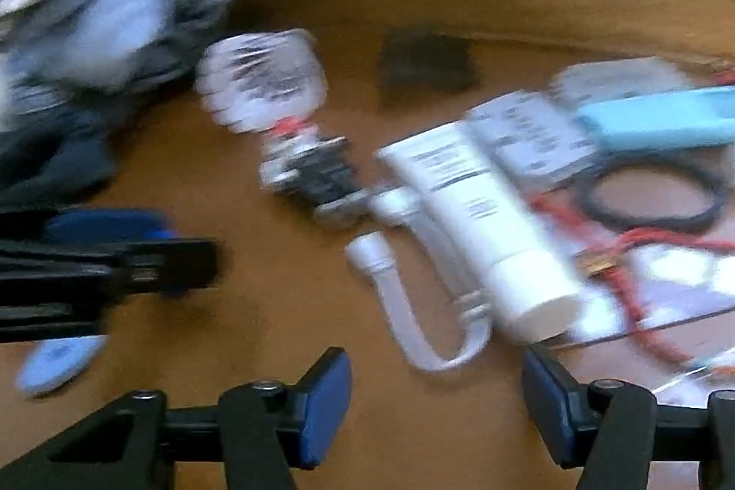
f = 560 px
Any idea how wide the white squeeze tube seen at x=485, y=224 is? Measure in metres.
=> It's about 0.034 m across.
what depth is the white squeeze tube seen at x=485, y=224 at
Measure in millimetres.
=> That's 194 mm.
